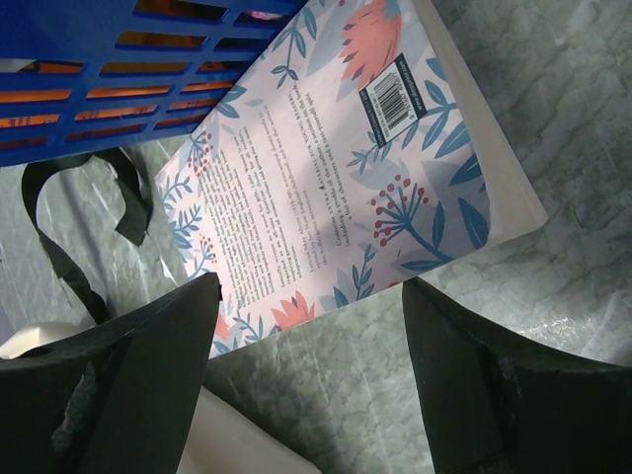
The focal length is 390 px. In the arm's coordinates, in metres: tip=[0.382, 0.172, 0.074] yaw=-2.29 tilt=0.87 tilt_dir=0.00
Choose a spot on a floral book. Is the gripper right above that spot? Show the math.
Floral book: pixel (354, 167)
Spot straight below the gripper: (352, 263)
Gap right in the image: about -0.002 m
Gap up in the image: about 0.042 m
Image right, in the arm's axes = (cos(yaw), sin(yaw)) = (cos(-2.29), sin(-2.29)) = (-0.659, -0.752)
Image up, in the arm's axes = (-sin(yaw), cos(yaw)) = (0.752, -0.659)
Move = gap right * image right + gap up * image up = -0.002 * (-0.659, -0.752) + 0.042 * (0.752, -0.659) = (0.033, -0.026) m
New position = tip + move = (0.382, 0.172) + (0.033, -0.026) = (0.415, 0.146) m
Distance to move = sqrt(0.033^2 + (-0.026)^2) = 0.042 m
Lined up (within 0.02 m)? 0.042 >= 0.02, so no
